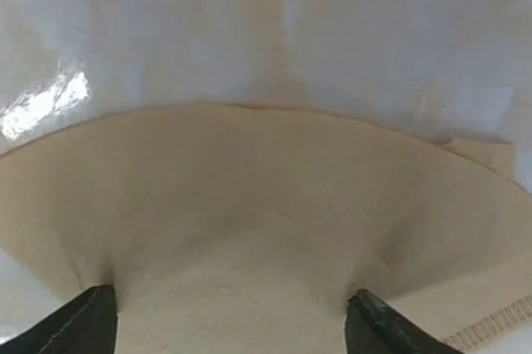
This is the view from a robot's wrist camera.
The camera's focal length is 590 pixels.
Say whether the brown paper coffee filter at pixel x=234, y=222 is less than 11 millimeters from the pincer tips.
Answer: no
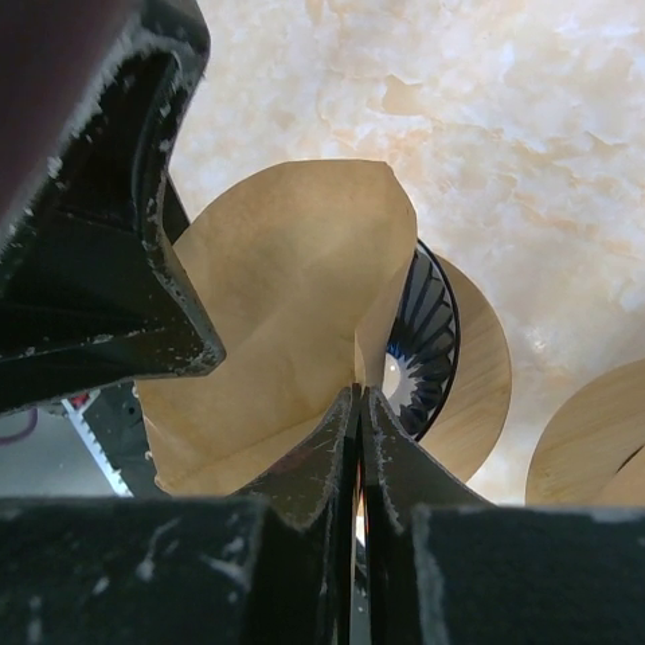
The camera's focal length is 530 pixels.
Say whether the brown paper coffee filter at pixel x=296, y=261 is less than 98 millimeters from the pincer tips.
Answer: yes
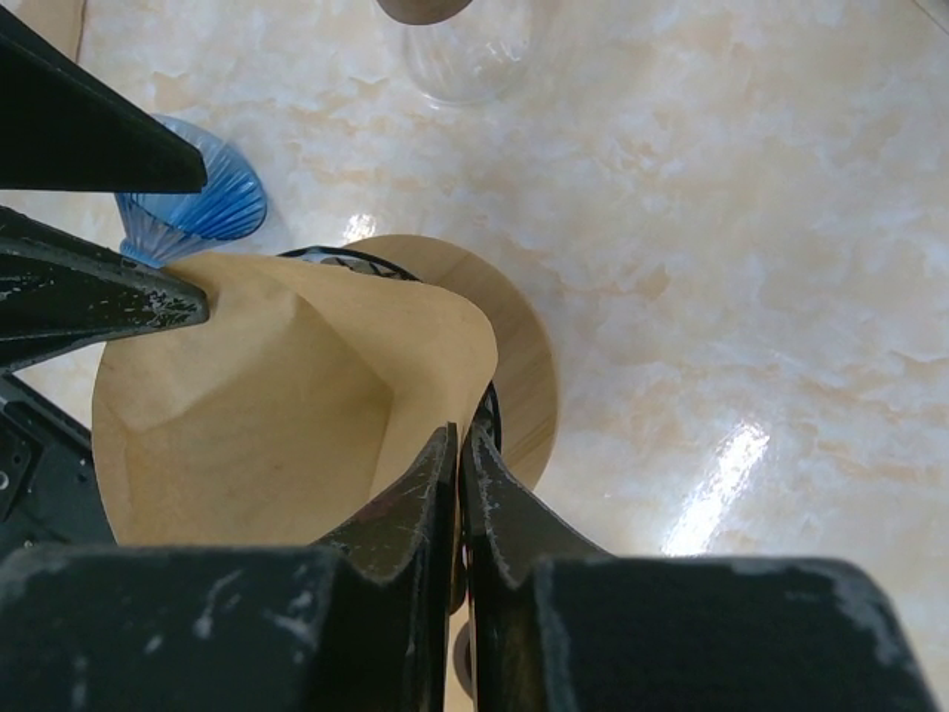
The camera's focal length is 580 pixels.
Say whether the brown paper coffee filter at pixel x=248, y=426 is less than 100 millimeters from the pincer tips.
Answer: yes
